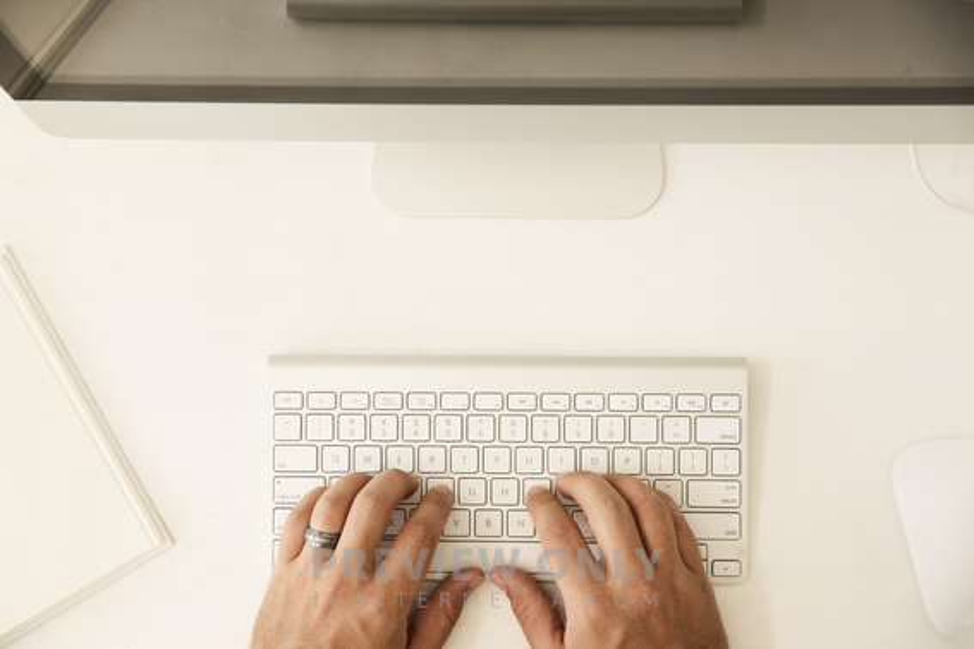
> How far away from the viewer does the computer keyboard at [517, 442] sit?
41.5 cm
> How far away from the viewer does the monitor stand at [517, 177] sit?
42.5 cm
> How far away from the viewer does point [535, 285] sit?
43.2 cm
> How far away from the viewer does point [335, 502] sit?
40.5 cm
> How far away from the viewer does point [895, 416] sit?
42.3 cm
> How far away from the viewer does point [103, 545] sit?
42.1 cm
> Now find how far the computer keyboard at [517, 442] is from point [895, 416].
23.3 cm
